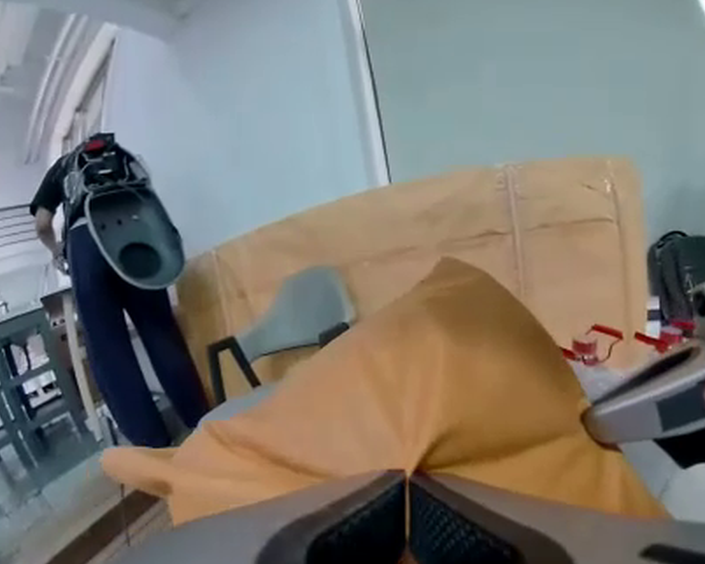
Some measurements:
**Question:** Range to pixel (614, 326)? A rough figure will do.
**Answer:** 56 cm

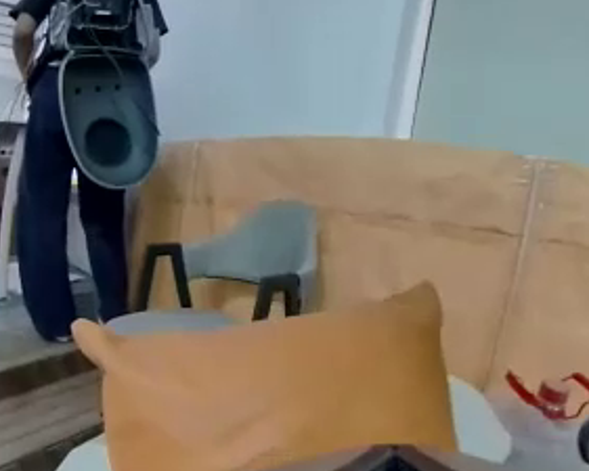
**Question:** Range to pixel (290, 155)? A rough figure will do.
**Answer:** 107 cm

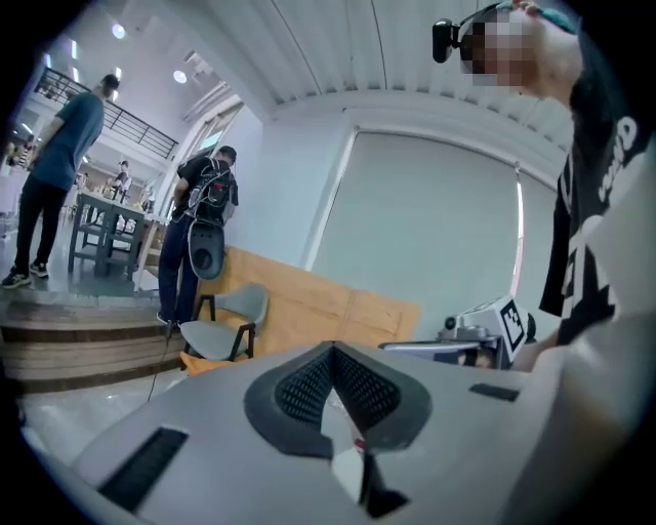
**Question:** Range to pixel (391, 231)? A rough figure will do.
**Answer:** 115 cm

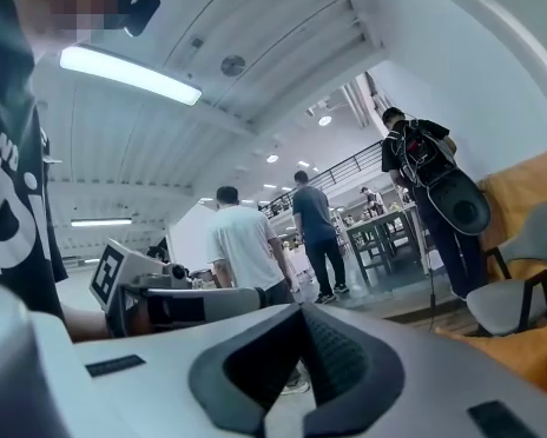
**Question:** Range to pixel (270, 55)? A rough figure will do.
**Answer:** 144 cm

